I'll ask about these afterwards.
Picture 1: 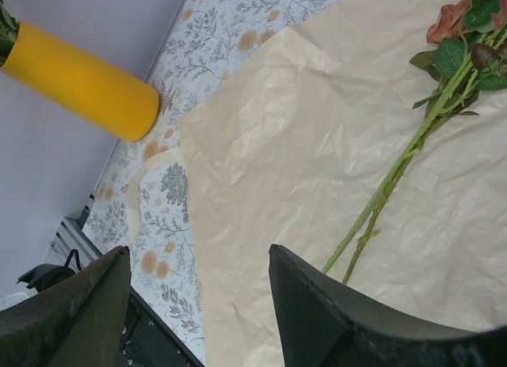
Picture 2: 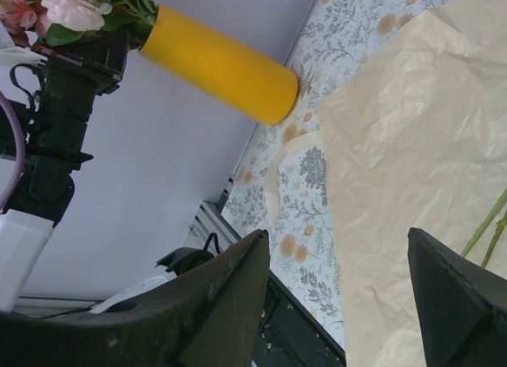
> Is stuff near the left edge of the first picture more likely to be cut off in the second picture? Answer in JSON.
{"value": "no"}
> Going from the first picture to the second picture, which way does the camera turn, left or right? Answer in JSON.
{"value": "left"}
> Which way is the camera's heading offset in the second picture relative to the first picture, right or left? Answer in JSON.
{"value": "left"}
